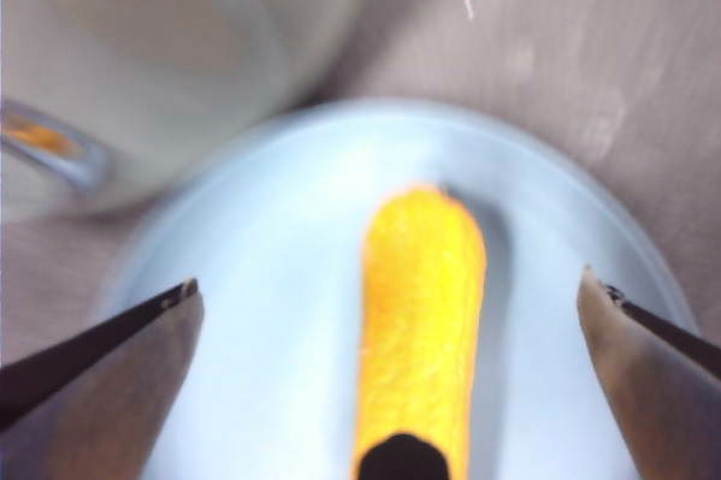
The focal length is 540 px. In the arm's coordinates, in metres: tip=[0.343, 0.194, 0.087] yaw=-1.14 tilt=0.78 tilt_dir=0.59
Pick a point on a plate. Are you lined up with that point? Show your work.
Plate: pixel (269, 227)
Where the gripper would land, going straight down: (409, 316)
Offset right in the image ≈ -0.059 m
Offset up in the image ≈ 0.039 m
Image right, in the arm's axes = (cos(yaw), sin(yaw)) = (cos(-1.14), sin(-1.14)) = (0.418, -0.909)
Image up, in the arm's axes = (-sin(yaw), cos(yaw)) = (0.909, 0.418)
Move = offset right × image right + offset up × image up = -0.059 × (0.418, -0.909) + 0.039 × (0.909, 0.418) = (0.011, 0.070) m
Target = tip + move = (0.343, 0.194) + (0.011, 0.070) = (0.354, 0.264) m
Distance to move = √(0.011² + 0.070²) = 0.071 m
Lined up (within 0.02 m)? 0.071 ≥ 0.02, so no
